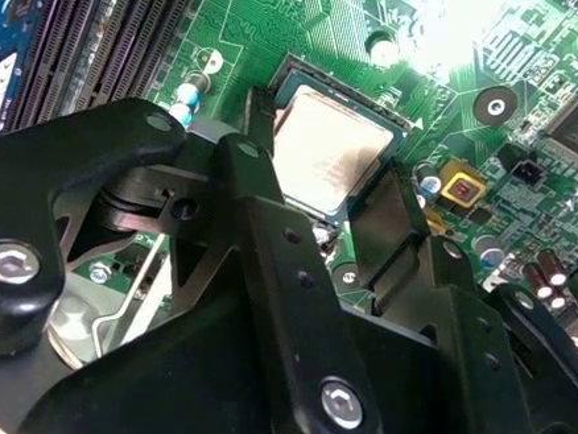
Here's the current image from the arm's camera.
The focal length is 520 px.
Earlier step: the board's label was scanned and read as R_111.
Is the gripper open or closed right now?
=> Open, at least partly
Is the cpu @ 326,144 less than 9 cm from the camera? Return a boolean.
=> False
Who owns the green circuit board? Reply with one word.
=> Unknown
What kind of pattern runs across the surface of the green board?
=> Fine lines of circuit traces
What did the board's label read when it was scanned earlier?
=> The board's label read R_111.
